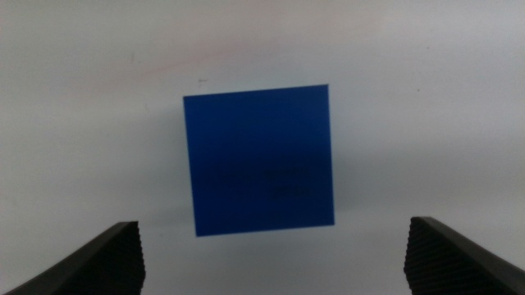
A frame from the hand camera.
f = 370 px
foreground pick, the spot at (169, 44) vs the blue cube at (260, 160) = The blue cube at (260, 160)
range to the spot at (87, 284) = 3.4 inches
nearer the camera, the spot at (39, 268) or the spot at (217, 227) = The spot at (217, 227)
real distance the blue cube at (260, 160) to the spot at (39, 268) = 5.0 inches
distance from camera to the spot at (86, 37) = 6.6 inches
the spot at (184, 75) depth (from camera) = 6.7 inches
